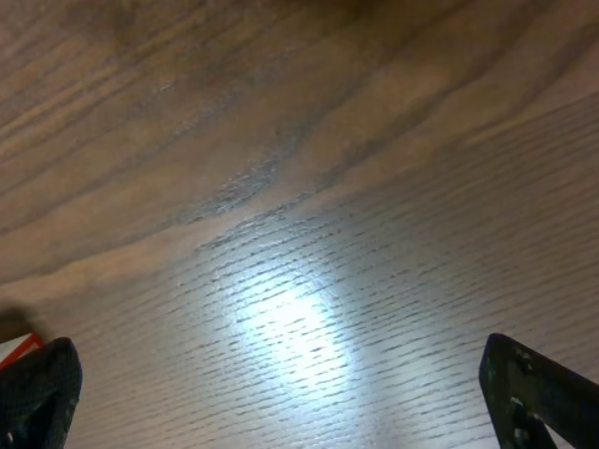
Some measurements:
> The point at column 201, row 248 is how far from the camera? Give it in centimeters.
18.3 cm
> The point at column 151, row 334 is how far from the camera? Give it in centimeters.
20.0 cm
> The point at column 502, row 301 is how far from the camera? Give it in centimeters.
18.7 cm
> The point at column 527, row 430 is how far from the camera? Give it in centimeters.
8.4 cm
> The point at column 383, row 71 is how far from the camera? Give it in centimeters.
15.6 cm
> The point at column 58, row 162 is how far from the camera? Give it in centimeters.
17.1 cm
